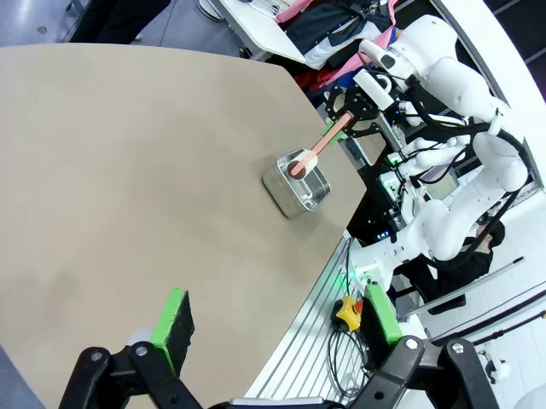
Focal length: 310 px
### what is distance between the surface at (x=370, y=190) and the surface at (x=111, y=345)
(in m)
About 2.00m

### What's the distance to the surface at (x=333, y=72) from the camera position? (in m)
About 1.99m

### Estimate depth: the surface at (x=111, y=345). (in m)
About 0.26m

